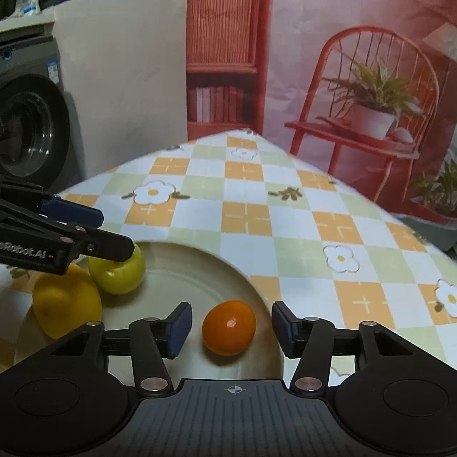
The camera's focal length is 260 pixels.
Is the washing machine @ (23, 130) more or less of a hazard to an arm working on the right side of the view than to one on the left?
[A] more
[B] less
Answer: B
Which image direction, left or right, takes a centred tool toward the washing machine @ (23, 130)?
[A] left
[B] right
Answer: A
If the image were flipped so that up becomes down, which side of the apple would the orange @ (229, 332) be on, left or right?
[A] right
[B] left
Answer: A
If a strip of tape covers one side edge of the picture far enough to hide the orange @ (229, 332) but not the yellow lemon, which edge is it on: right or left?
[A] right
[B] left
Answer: A
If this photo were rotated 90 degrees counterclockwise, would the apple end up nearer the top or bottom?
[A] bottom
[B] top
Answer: A
